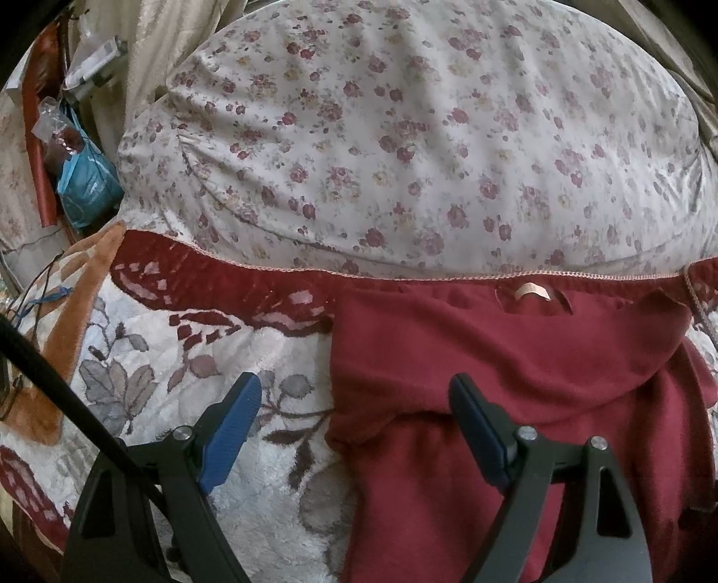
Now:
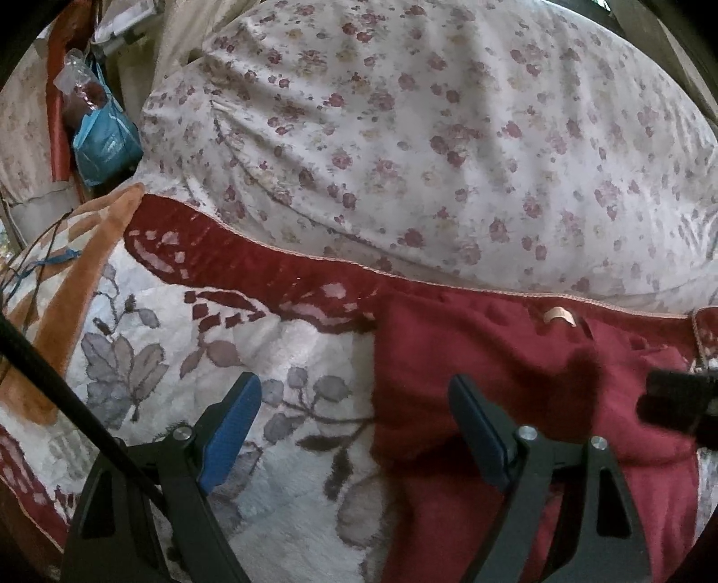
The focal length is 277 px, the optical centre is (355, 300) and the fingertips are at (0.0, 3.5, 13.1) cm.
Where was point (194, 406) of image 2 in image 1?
[179, 414]
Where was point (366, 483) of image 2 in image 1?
[326, 471]
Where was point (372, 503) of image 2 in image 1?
[332, 490]
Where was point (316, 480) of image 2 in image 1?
[280, 471]
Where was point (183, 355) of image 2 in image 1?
[170, 372]
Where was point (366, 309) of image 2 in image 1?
[332, 310]
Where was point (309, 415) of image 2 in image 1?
[275, 412]
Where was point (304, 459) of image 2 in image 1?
[269, 452]
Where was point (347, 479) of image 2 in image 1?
[309, 468]
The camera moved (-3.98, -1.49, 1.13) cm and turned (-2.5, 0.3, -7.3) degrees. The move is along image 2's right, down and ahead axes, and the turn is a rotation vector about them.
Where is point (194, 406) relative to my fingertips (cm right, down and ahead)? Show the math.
Same point in image 1: (179, 414)
Lens distortion: too large to triangulate
Depth by eye: about 19.7 cm
Right of the camera: about -13.9 cm
Down from the camera: about 9.1 cm
From the fingertips = (right, down, depth) - fingertips = (-13.9, 9.1, 19.7) - (0.0, 3.5, 13.1) = (-13.9, 5.6, 6.6) cm
Is that point where the fingertips would close? no
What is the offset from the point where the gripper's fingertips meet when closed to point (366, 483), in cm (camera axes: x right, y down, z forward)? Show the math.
Same point in image 1: (326, 471)
Lens distortion: too large to triangulate
Depth by eye: about 14.7 cm
Right of the camera: about 0.7 cm
Down from the camera: about 11.5 cm
From the fingertips = (right, down, depth) - fingertips = (0.7, 11.5, 14.7) - (0.0, 3.5, 13.1) = (0.7, 8.0, 1.6) cm
Is that point where the fingertips would close? no
